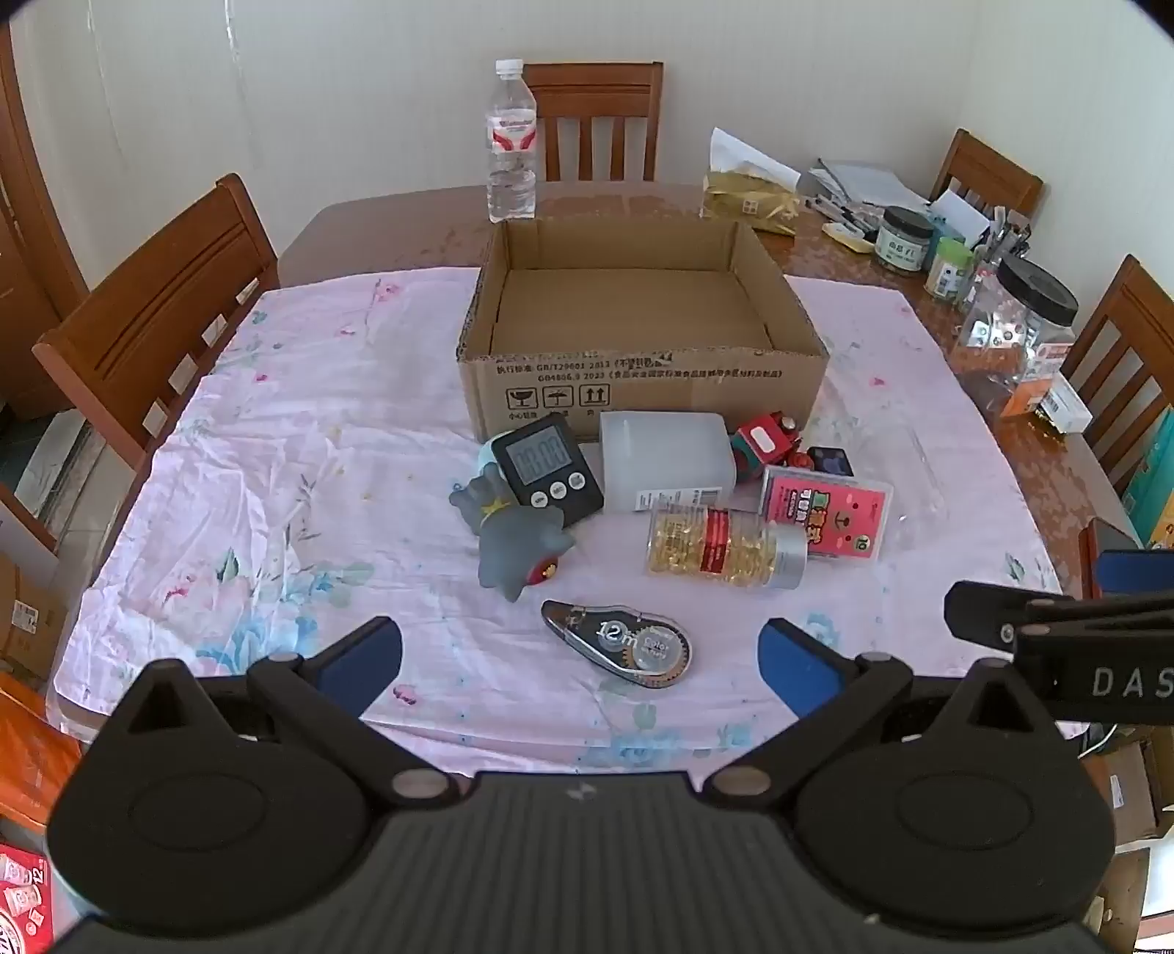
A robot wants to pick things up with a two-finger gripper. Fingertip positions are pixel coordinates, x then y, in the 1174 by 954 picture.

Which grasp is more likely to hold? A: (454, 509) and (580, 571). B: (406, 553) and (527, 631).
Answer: A

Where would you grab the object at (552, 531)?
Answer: [[462, 567], [569, 519]]

